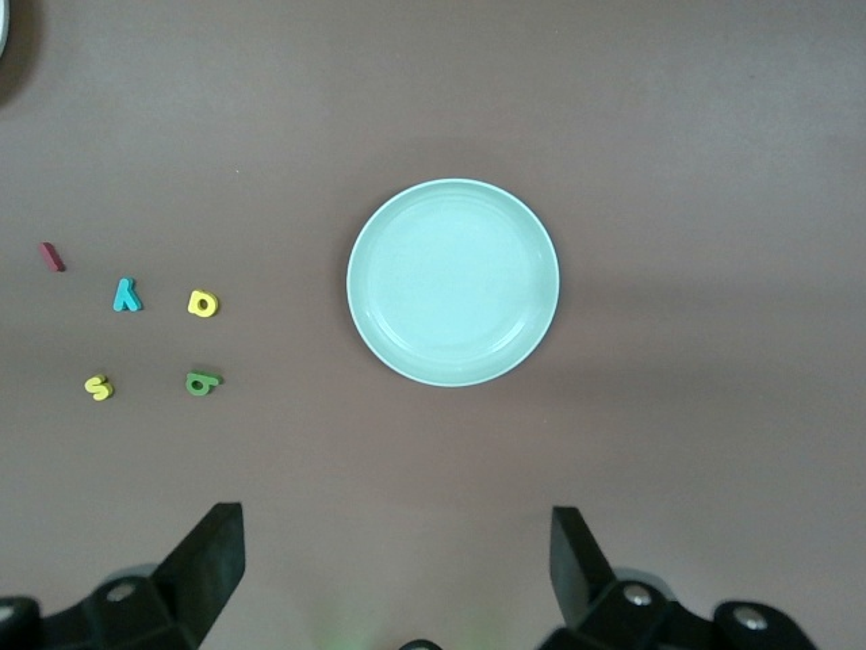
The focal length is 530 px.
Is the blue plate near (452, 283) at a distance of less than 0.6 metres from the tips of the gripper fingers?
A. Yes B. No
A
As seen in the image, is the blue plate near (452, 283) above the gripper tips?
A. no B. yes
B
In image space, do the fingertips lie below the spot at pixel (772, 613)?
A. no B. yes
A
